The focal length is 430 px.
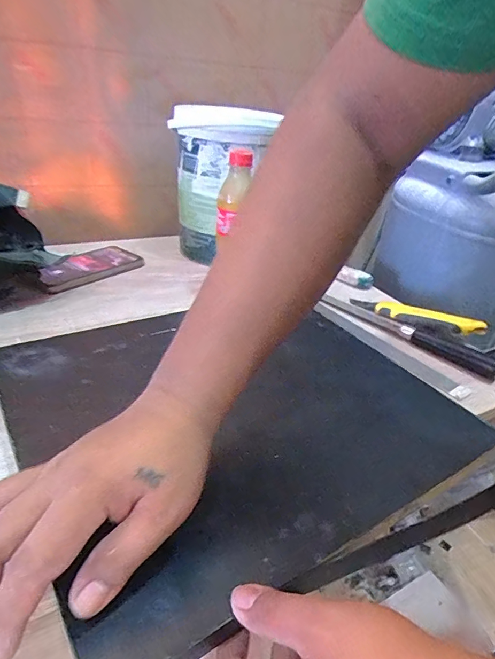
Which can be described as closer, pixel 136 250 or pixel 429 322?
pixel 429 322

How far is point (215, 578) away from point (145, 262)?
1.759 feet

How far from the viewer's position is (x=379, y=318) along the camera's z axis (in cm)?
60.2

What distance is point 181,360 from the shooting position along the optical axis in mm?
278

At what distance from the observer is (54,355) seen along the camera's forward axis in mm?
428

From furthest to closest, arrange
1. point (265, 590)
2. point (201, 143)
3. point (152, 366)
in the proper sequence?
point (201, 143)
point (152, 366)
point (265, 590)

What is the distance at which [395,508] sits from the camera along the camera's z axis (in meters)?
0.302

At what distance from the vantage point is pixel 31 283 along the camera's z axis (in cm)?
55.0

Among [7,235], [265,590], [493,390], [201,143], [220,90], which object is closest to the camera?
[265,590]

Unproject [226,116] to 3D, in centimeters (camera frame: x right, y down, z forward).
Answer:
(-3.1, -33.6, 71.3)

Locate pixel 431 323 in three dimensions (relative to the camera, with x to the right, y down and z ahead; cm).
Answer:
(25.0, -0.6, 57.4)

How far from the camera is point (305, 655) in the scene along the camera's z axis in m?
0.186

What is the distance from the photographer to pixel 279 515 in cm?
28.9

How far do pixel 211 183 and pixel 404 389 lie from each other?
16.17 inches

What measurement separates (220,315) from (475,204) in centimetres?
54.1

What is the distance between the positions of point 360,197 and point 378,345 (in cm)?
28.1

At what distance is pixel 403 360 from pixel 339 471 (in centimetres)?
23.0

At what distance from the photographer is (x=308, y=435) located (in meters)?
0.372

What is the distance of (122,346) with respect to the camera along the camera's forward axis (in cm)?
45.4

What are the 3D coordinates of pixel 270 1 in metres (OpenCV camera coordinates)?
(0.042, -0.552, 0.774)

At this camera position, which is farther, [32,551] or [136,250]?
[136,250]

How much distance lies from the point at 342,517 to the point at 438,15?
30.1 cm

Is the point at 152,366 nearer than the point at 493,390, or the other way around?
the point at 152,366
